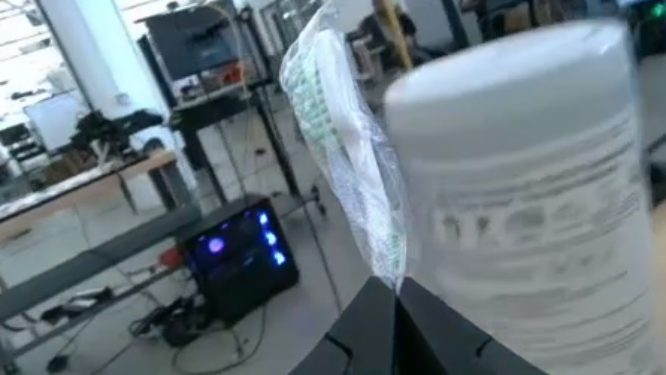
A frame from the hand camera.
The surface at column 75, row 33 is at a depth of 4.033m.
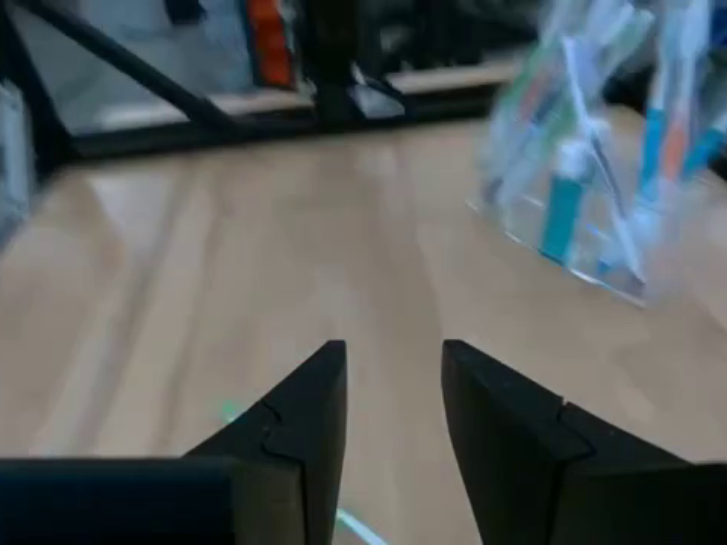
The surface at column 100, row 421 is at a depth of 0.317m.
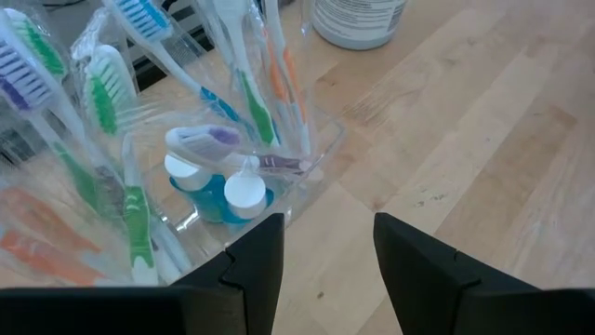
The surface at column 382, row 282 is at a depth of 0.237m.
